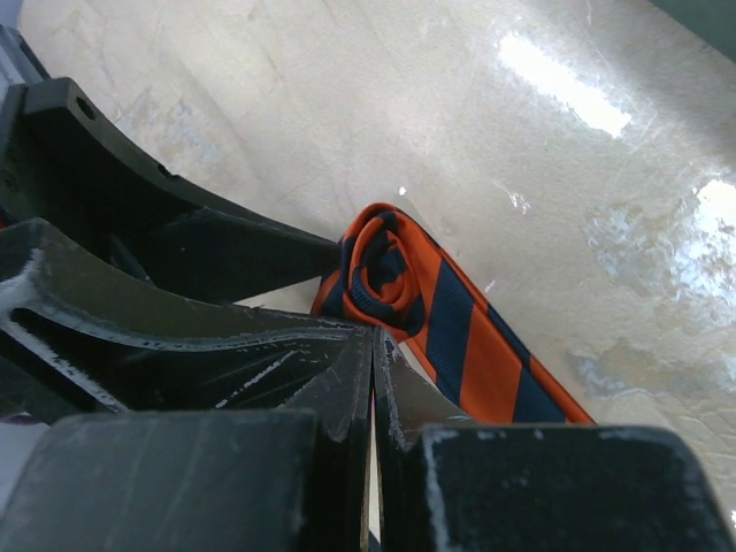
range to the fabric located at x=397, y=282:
7.8 inches
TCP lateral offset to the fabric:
0.4 inches right
